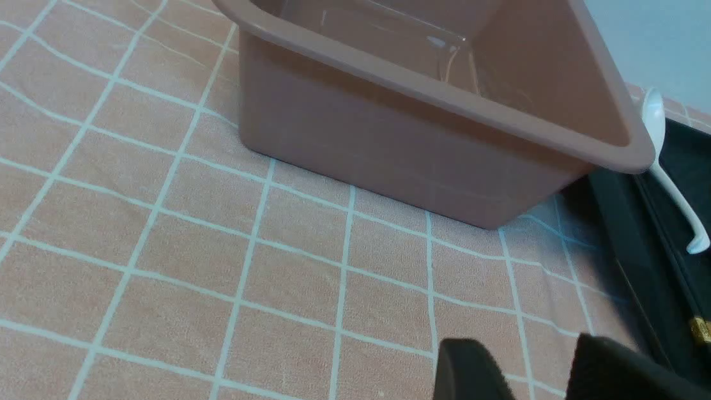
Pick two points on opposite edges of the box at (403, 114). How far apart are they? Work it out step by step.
Actual span ≈ 20.7 cm
Edges: (239, 114), (639, 114)
Span in pixels = 639 - 239 = 400 px
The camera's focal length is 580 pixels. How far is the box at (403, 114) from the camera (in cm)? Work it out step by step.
Depth = focal length * actual span / span in pixels = 580 * 20.7 / 400 = 30.0 cm
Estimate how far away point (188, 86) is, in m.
0.333
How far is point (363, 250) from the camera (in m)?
0.295
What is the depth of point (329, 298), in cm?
26.7
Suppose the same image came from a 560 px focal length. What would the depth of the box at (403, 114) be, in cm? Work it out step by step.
Depth = focal length * actual span / span in pixels = 560 * 20.7 / 400 = 29.0 cm
